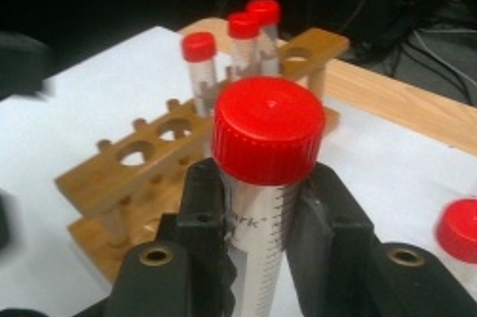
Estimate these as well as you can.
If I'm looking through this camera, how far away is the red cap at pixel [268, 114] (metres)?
about 0.06 m
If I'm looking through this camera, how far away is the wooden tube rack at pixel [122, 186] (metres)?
about 0.23 m
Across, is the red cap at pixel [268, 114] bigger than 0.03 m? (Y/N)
N
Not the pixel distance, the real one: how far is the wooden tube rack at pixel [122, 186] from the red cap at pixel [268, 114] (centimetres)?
about 17 cm
